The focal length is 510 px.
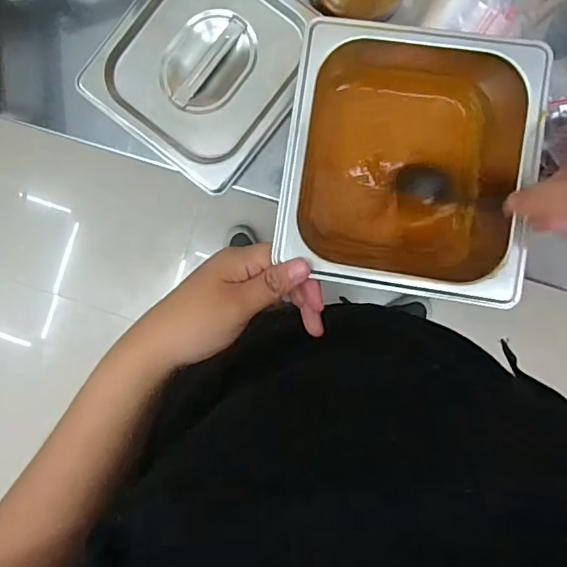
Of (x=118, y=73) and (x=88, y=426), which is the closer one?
(x=88, y=426)

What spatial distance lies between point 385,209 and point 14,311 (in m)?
1.694

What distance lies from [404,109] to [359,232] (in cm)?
10.7

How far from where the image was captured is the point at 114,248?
167.7 centimetres

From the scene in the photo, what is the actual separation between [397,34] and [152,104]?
0.204 meters

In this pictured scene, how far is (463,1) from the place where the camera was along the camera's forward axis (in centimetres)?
38.9

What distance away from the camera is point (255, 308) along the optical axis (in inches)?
13.29

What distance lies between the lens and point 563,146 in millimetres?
426

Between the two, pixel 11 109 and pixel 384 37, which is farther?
pixel 11 109

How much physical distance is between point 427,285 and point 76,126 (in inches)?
15.35

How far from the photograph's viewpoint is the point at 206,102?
418mm

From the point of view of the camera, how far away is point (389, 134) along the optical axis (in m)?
0.418

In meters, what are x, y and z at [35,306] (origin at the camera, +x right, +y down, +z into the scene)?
(-0.890, 0.069, 1.818)

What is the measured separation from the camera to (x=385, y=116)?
1.357ft

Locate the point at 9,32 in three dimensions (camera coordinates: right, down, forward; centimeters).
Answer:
(-26.1, -23.8, 43.0)

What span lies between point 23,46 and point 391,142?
362 mm

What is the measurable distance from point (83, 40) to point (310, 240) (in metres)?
0.315

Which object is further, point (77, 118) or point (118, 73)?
point (77, 118)

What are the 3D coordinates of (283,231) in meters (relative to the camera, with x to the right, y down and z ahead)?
(-0.001, -0.038, 0.345)

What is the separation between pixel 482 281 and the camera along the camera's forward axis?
355mm

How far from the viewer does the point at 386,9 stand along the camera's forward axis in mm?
394

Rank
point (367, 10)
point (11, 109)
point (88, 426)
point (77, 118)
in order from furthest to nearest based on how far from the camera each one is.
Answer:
point (77, 118)
point (11, 109)
point (367, 10)
point (88, 426)

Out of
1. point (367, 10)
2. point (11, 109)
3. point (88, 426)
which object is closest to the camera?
point (88, 426)
